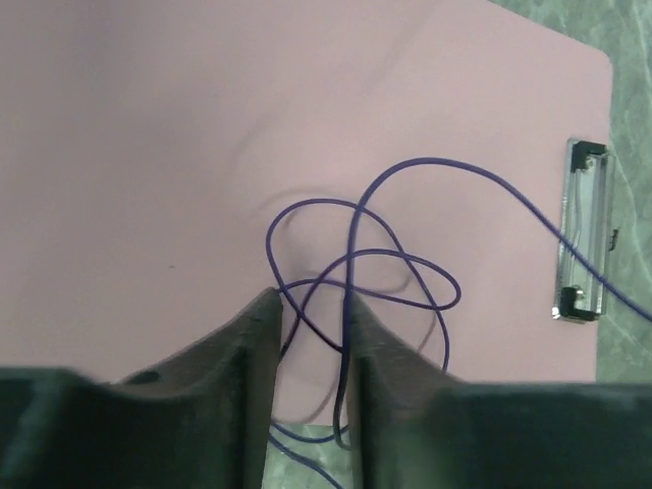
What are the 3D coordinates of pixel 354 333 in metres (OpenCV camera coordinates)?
(0.007, 0.021, 0.102)

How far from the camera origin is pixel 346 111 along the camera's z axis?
197 millimetres

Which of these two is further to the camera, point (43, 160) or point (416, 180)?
point (416, 180)

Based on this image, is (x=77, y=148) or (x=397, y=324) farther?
(x=397, y=324)

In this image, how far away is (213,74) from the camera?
17.8 centimetres

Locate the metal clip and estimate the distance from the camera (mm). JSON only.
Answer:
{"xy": [583, 234], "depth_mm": 233}

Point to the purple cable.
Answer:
[360, 209]

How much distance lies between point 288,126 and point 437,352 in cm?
12.1

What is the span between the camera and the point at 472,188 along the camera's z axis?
21.6 cm

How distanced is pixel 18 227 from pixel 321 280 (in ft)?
0.366

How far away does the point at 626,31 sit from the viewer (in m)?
0.268

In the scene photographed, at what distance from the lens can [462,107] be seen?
219mm

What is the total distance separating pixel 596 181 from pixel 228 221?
7.85 inches

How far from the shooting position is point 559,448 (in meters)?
0.031

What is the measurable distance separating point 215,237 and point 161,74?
67 mm

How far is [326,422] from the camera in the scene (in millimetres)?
182

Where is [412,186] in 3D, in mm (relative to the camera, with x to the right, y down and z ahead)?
(40, -27, 205)

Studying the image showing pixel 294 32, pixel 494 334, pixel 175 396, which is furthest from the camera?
pixel 494 334

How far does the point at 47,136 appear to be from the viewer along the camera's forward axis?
156 mm
